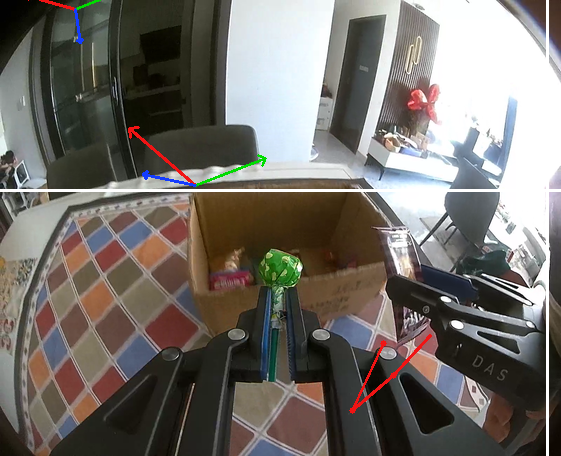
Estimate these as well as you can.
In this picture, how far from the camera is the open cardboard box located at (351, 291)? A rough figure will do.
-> 0.2 metres.
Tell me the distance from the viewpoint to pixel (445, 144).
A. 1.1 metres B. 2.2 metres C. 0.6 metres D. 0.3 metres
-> B.
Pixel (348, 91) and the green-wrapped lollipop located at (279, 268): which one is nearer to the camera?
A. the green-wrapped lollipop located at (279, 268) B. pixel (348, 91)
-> A.
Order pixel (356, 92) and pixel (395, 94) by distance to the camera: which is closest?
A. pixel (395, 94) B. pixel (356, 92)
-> A.
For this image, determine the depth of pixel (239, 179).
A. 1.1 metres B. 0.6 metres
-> B.
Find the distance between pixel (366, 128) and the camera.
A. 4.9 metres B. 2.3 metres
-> B.
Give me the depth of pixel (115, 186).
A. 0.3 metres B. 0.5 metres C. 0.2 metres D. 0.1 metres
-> B.
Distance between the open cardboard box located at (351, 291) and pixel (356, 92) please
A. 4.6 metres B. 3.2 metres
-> B.
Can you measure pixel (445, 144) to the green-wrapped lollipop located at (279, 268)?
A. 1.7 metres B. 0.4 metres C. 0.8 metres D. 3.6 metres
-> D.
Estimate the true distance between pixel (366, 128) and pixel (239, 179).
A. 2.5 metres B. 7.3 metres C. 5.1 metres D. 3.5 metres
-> A.
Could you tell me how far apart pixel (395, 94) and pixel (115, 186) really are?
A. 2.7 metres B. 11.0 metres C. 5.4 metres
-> A.
